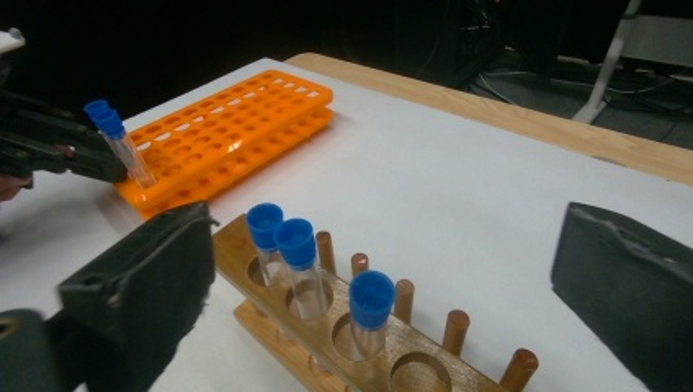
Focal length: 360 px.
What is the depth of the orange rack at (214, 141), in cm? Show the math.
True size ≈ 23.7 cm
Opposite edges: (118, 189), (331, 91)
Size in pixels = √((331 - 118)² + (189 - 91)²) = 234 px
Distance = focal length × true size / size in pixels = 360 × 23.7 / 234 = 36.5 cm
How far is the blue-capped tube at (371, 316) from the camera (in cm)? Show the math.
True size ≈ 1.2 cm
Opposite edges: (352, 316), (388, 316)
Size in pixels = 388 - 352 = 36 px
Distance = focal length × true size / size in pixels = 360 × 1.2 / 36 = 12.0 cm
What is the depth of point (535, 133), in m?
0.430
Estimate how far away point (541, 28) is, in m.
1.551
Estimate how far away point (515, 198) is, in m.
0.323
